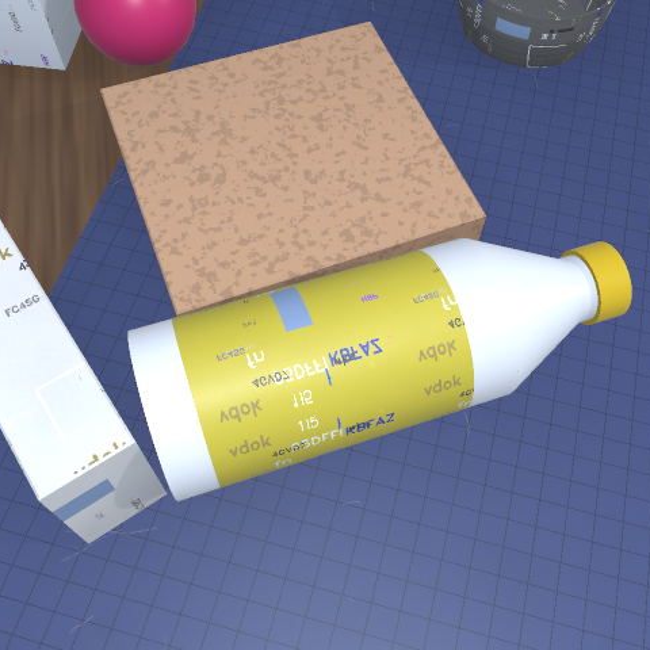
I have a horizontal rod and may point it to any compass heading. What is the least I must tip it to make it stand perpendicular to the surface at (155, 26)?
15°
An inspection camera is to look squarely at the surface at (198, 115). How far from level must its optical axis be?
90°
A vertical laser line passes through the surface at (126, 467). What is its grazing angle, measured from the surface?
0°
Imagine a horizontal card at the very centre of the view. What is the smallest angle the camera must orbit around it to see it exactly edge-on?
61°
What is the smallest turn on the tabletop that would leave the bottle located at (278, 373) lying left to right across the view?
19°
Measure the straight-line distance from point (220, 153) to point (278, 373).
12 centimeters
